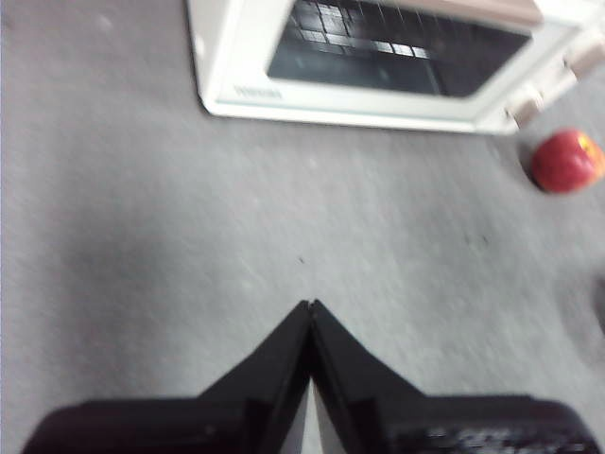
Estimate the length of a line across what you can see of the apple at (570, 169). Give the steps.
True size ≈ 7.0 cm
Edges: (549, 137), (582, 187)
Apparent size = √((582 - 549)² + (187 - 137)²) = 60 px
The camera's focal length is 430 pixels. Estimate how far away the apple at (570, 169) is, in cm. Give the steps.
Depth = focal length × true size / apparent size = 430 × 7.0 / 60 = 50.2 cm
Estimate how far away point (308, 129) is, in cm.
44.3
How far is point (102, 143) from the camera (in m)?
0.353
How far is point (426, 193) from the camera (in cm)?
46.5
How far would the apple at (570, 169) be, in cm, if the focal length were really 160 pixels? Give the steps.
Depth = focal length × true size / apparent size = 160 × 7.0 / 60 = 18.7 cm
